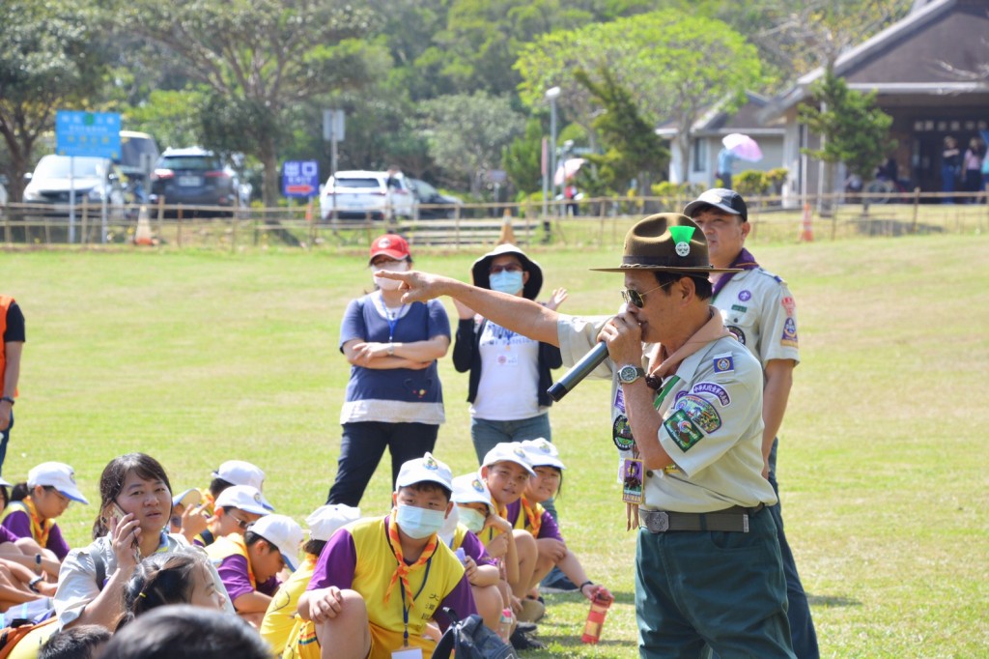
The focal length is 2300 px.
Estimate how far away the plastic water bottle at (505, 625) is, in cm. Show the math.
Endpoints: (509, 608), (503, 640)
Actual span ≈ 15.5 cm
Apparent span = √((509 − 503)² + (640 − 608)²) = 33 px
Distance = focal length × actual span / apparent span = 2300 × 15.5 / 33 = 1080.3 cm
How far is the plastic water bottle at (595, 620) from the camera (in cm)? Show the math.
Endpoints: (605, 590), (586, 644)
Actual span ≈ 28.0 cm
Apparent span = √((605 − 586)² + (644 − 590)²) = 57 px
Distance = focal length × actual span / apparent span = 2300 × 28.0 / 57 = 1129.8 cm
